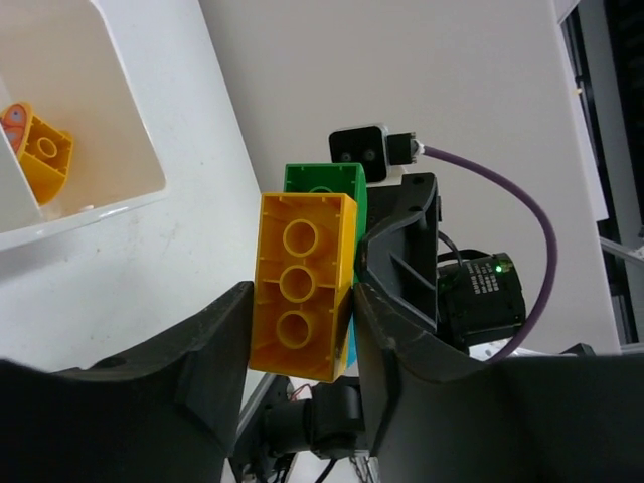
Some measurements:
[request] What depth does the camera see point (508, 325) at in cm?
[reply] 28.3 cm, roughly.
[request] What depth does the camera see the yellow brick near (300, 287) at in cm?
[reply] 13.6 cm, roughly.
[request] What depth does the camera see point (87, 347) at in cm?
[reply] 29.6 cm, roughly.
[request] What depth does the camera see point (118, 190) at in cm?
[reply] 28.9 cm, roughly.
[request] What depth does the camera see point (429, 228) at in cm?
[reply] 23.3 cm, roughly.
